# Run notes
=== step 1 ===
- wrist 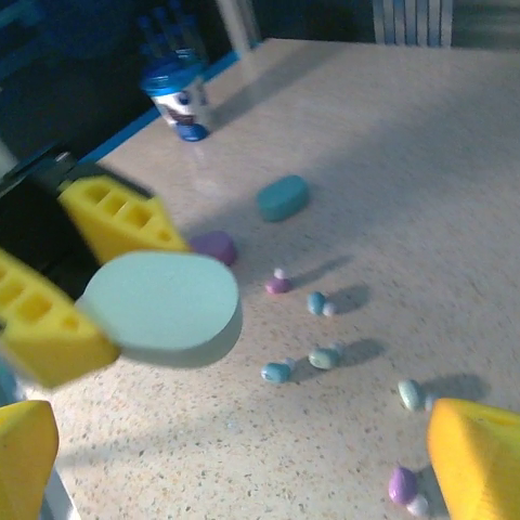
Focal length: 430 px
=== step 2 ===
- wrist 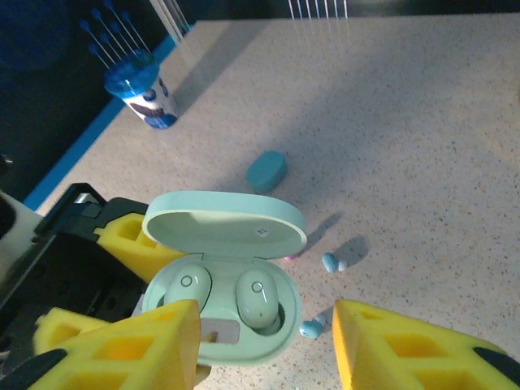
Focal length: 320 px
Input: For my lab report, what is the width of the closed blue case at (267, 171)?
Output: I'd estimate 1.7 inches.
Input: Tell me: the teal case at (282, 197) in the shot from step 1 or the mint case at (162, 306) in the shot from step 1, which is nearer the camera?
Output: The closer one is the mint case.
